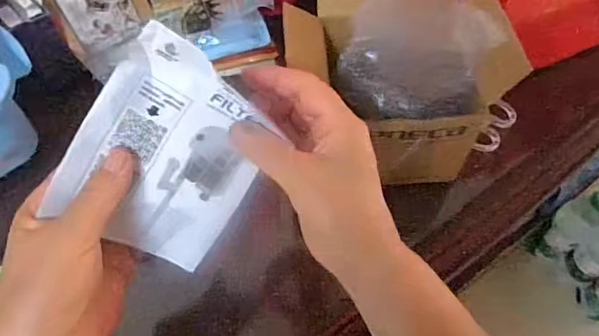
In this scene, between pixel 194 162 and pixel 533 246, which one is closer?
pixel 194 162

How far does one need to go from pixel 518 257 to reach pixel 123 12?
0.816m

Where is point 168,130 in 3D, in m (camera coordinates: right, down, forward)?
(-0.077, -0.022, 0.294)

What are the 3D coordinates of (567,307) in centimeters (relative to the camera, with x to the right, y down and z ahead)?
(48.4, 25.0, 89.7)

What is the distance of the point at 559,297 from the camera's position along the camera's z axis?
906mm

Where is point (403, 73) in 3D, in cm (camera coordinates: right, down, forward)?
(8.1, -7.4, 38.6)

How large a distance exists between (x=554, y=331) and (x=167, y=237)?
86.5cm

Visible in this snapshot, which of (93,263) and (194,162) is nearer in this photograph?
(93,263)

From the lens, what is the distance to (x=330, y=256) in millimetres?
319

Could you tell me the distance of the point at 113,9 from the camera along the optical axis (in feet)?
1.714

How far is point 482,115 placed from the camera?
0.385 m

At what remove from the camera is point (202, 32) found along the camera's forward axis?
1.694 ft

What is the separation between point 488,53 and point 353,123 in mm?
138

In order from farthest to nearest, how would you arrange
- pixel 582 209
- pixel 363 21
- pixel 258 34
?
pixel 582 209
pixel 258 34
pixel 363 21

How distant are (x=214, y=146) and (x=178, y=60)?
0.059 metres

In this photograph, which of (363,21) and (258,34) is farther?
(258,34)

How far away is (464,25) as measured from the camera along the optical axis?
0.368m

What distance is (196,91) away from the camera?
0.940ft

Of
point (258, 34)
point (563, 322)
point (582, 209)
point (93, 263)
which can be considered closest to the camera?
point (93, 263)

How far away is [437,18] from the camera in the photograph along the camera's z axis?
0.368 metres

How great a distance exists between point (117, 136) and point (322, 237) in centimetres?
13.9

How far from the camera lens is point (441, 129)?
0.398 metres

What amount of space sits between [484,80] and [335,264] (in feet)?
0.614
